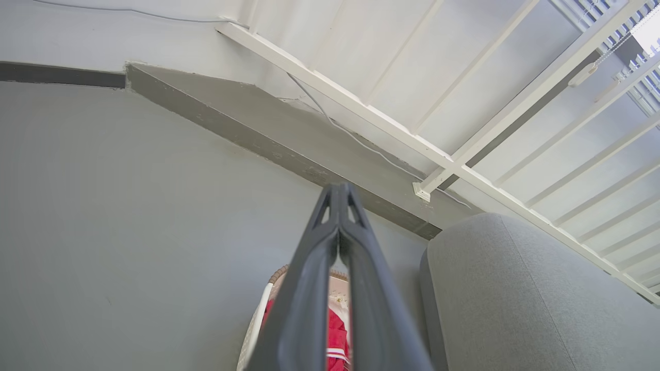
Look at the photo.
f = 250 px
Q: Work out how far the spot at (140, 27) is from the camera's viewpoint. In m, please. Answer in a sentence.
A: The spot at (140, 27) is at a depth of 0.579 metres.
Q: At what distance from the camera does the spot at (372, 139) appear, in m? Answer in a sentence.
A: The spot at (372, 139) lies at roughly 1.075 metres from the camera.
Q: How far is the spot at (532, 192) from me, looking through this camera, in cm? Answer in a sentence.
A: The depth of the spot at (532, 192) is 98.7 centimetres.
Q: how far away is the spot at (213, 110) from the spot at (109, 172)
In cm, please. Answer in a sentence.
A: In the real scene, the spot at (109, 172) and the spot at (213, 110) are separated by 28.9 centimetres, point to point.
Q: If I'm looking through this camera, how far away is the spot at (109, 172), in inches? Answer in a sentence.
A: The distance from the camera to the spot at (109, 172) is 19.7 inches.
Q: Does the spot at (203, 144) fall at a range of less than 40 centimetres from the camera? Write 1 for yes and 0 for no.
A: 0
